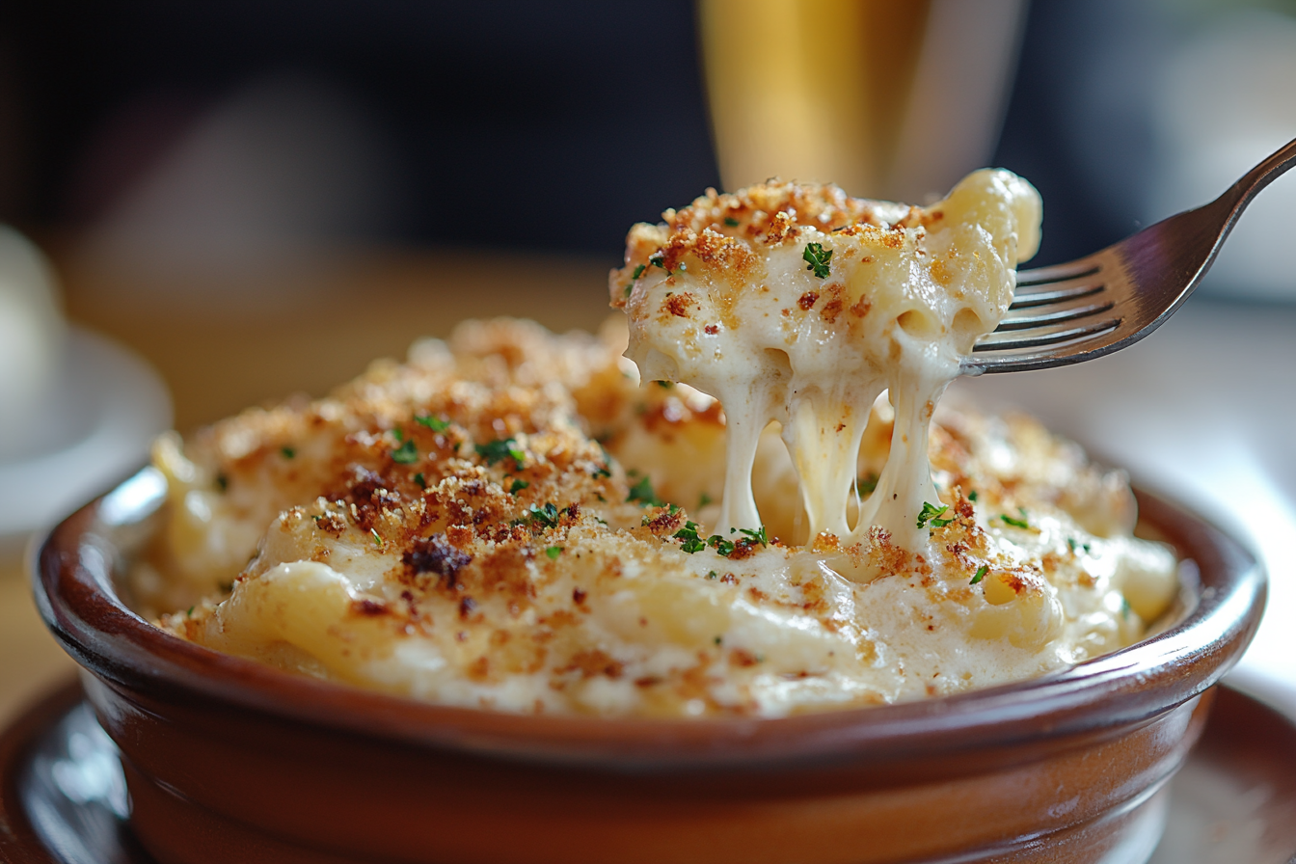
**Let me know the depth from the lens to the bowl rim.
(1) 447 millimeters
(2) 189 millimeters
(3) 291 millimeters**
(2)

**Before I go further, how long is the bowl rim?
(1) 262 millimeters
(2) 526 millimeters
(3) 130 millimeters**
(3)

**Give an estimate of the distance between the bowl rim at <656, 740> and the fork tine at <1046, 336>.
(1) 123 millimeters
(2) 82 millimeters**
(2)

